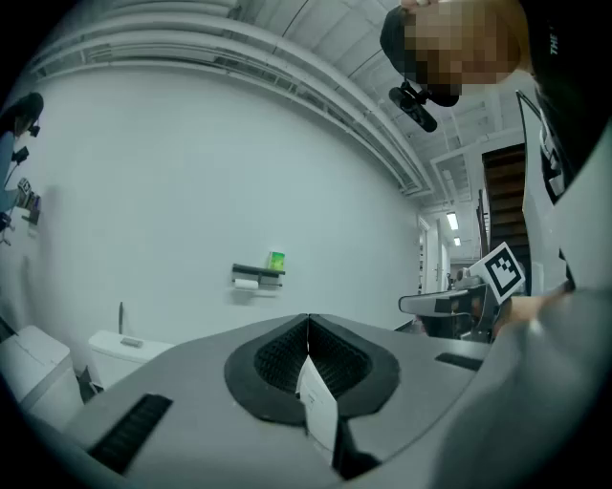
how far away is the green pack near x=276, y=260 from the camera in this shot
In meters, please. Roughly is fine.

0.85 m.

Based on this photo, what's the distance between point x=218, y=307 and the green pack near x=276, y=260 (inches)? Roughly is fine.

18 in.

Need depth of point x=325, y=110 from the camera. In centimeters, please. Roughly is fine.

116 cm.

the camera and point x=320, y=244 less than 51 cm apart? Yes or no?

No.

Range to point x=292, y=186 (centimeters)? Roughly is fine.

106 cm.

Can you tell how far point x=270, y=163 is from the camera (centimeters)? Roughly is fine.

98 cm.

